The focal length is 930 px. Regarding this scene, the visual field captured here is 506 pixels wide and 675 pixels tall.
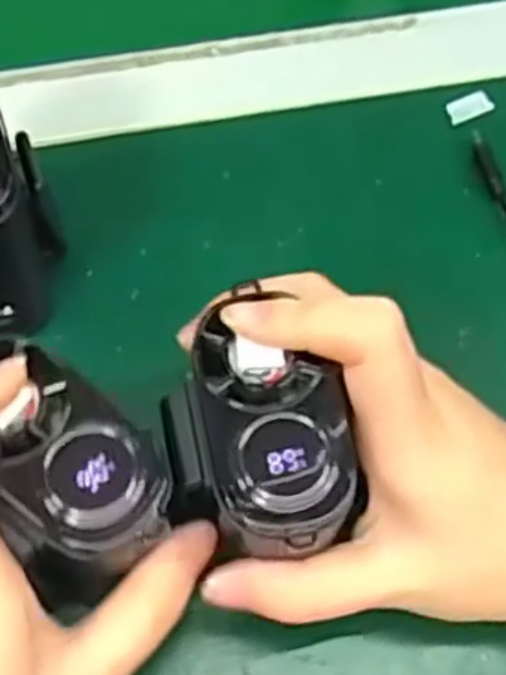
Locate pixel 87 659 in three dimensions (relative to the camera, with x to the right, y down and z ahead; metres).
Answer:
(-0.043, 0.083, 0.239)

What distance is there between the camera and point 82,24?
2.595ft

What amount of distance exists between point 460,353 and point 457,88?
0.124 m

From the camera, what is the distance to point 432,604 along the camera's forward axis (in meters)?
0.258

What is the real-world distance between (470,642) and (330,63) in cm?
23.7

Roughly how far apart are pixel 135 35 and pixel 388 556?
645 mm

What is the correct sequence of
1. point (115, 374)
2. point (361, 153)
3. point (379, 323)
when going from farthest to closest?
point (361, 153) > point (115, 374) > point (379, 323)

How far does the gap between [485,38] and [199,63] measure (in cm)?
12.8

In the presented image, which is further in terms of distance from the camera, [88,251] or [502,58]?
[502,58]

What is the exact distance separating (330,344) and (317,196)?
0.465 ft

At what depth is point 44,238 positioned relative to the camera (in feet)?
1.044

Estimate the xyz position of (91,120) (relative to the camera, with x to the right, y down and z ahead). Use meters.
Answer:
(-0.064, -0.086, 0.370)

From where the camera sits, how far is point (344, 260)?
0.359 metres

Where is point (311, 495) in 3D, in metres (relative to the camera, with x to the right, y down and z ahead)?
(0.015, 0.040, 0.234)

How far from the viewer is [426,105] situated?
0.395 metres

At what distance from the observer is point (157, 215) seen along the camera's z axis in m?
0.362

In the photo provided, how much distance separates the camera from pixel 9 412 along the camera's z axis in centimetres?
23.9

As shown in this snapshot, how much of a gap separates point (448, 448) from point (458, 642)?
3.25 inches

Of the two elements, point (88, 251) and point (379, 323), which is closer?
point (379, 323)

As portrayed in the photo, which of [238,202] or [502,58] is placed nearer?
[238,202]

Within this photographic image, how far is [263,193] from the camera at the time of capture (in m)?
0.368

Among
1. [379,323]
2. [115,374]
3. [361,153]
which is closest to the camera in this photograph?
[379,323]

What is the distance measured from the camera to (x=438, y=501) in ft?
0.818
